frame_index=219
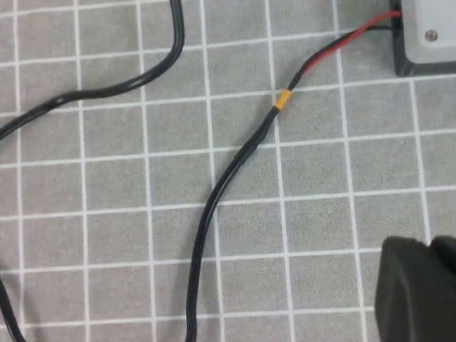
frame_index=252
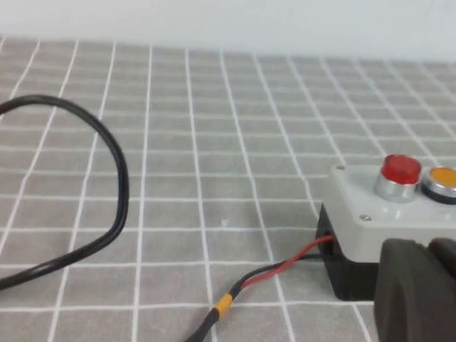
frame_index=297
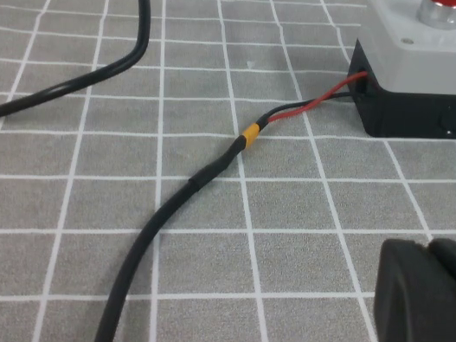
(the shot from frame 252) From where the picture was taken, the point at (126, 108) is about 57.7 cm away.
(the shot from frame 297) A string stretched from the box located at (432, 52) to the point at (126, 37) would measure 22.9 cm.
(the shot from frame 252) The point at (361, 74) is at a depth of 70.4 cm.
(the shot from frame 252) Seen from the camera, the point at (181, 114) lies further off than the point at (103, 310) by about 23.9 cm.
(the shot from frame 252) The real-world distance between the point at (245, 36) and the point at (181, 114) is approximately 22.5 cm.
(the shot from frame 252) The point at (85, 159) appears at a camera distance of 48.2 cm.
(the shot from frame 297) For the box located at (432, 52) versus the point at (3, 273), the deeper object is the box located at (432, 52).
